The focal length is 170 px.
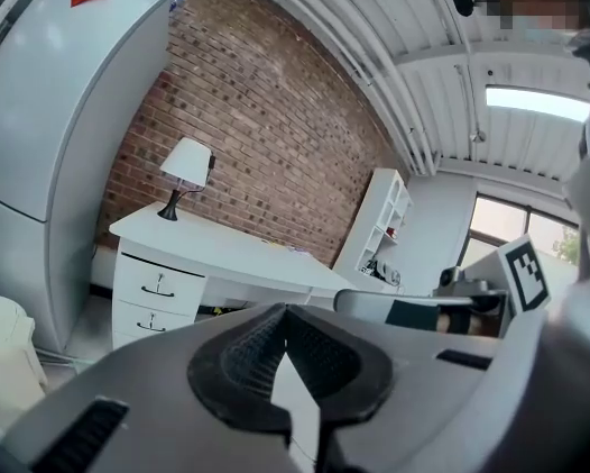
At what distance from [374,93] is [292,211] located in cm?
158.4

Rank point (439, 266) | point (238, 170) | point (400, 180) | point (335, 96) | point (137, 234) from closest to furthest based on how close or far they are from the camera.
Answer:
point (137, 234) → point (238, 170) → point (335, 96) → point (400, 180) → point (439, 266)

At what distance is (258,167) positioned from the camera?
1.138 m

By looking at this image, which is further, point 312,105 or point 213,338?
point 312,105

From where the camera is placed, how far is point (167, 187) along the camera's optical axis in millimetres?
843

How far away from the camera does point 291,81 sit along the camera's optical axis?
1.011 metres

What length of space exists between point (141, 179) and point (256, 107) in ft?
2.908

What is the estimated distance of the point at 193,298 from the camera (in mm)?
569

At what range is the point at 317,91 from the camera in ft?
3.823

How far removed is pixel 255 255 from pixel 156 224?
0.465m

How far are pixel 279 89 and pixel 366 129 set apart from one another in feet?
3.776

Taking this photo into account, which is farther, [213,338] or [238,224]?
[238,224]

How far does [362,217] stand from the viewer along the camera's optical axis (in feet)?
6.054

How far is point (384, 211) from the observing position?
1730 millimetres

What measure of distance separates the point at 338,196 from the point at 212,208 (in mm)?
1225

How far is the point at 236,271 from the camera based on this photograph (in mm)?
567

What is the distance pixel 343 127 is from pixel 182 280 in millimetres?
1784

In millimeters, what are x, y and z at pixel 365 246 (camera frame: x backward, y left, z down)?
(-1755, -748, 116)

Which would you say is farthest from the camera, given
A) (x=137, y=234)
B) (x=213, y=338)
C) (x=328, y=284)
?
(x=328, y=284)

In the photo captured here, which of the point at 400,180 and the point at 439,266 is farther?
the point at 439,266

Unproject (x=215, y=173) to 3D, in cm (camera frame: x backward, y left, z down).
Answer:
(-98.5, 51.5, -40.4)

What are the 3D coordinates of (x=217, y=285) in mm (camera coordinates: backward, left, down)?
(-1065, 519, 341)

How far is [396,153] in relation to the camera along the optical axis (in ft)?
7.176
